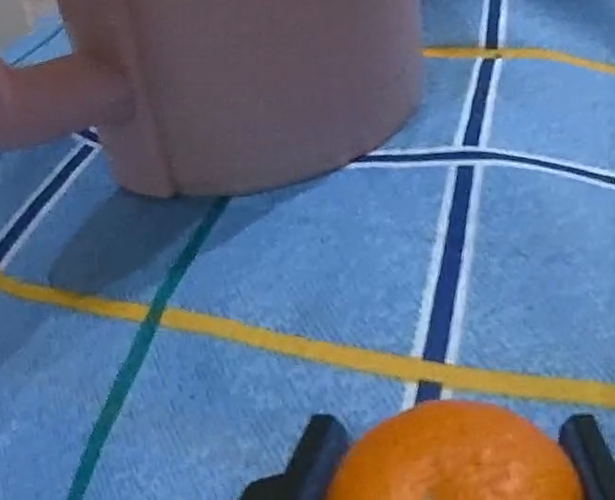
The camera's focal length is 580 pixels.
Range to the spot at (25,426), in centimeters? 14.0cm from the camera.
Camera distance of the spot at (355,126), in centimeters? Maybe 19.0cm.
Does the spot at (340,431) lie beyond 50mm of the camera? Yes
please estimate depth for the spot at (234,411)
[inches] Around 5.3in.
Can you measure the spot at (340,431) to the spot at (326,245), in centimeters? 6.7cm or so.
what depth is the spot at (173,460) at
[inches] About 5.0in from the camera.
